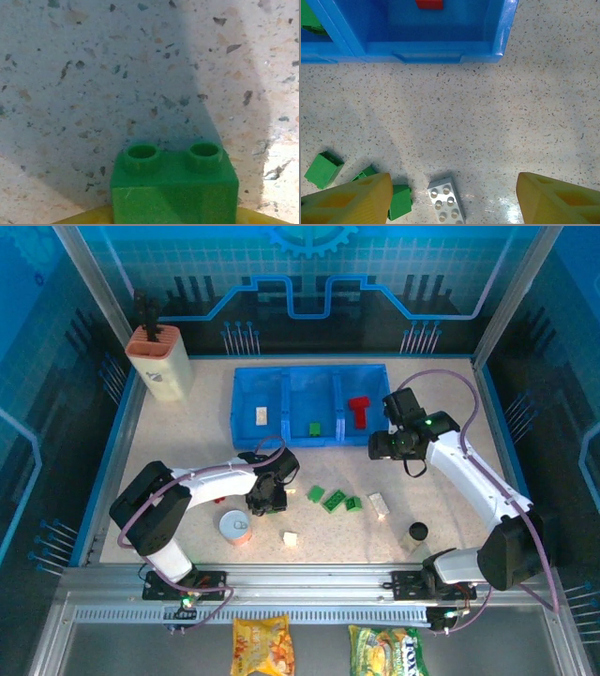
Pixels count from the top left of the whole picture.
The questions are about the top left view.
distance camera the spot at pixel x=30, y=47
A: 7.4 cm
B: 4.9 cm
A

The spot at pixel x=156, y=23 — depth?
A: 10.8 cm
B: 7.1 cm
B

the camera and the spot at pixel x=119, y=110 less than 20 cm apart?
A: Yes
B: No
A

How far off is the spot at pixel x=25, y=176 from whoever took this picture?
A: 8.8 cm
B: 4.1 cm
A

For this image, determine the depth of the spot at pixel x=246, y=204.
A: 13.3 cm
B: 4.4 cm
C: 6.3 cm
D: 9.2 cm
D

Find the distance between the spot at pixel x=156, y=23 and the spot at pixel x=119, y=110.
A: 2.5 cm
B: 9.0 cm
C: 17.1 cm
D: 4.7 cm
A

